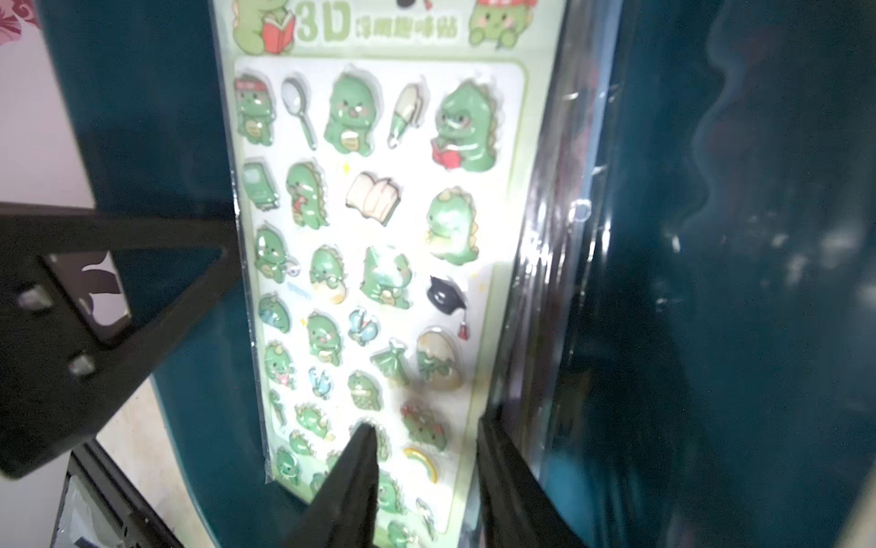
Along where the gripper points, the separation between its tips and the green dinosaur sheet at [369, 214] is 34 mm.
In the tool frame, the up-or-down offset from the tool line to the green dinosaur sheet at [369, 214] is 58 mm up.
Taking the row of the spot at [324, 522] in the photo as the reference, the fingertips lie above it.
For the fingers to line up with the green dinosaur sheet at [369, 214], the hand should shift 20 mm left.
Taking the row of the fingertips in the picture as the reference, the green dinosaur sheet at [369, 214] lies above it.
